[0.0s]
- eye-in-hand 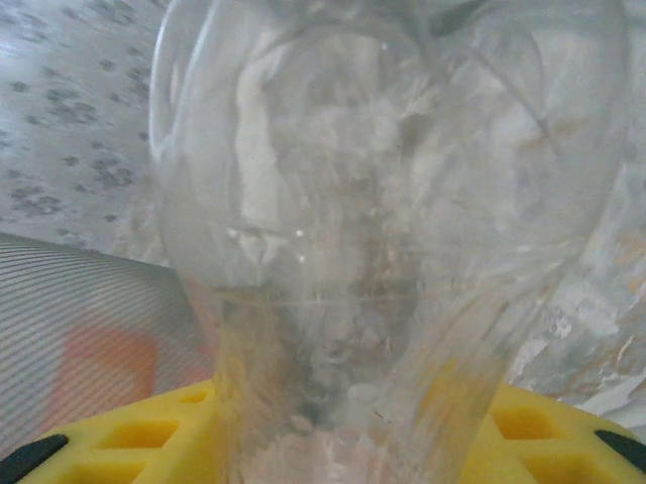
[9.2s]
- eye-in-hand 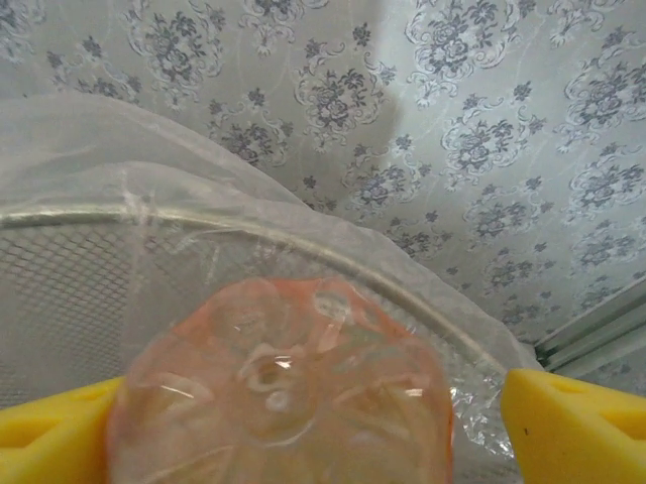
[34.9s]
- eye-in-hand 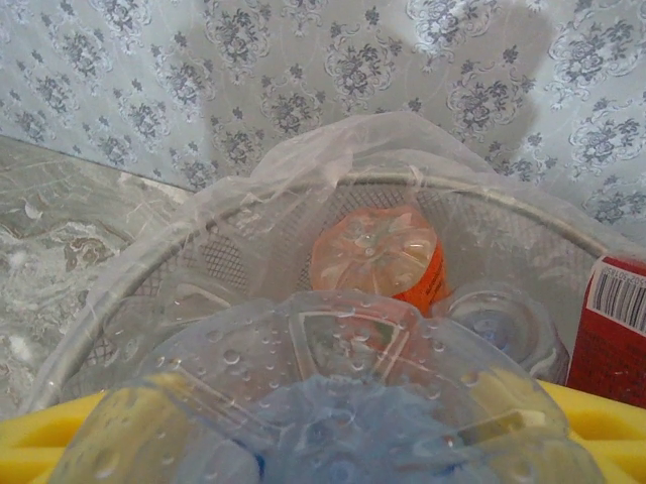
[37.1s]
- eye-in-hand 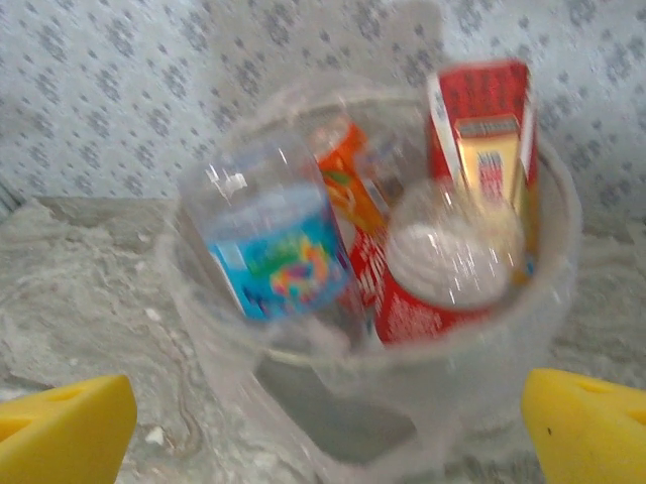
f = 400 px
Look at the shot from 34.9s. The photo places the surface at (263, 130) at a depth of 43 centimetres.
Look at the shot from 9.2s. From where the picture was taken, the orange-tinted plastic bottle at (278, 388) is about 8 centimetres away.
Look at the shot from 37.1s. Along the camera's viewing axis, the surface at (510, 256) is 20 centimetres out.
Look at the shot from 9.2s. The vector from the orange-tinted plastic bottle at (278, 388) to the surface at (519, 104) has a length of 27 centimetres.
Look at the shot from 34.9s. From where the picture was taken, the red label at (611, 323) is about 14 centimetres away.
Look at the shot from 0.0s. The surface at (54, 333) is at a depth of 18 centimetres.
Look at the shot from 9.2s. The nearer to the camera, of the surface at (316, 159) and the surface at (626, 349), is the surface at (316, 159).
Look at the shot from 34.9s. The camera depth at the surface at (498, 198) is 20 centimetres.
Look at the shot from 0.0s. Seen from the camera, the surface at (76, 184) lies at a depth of 47 centimetres.
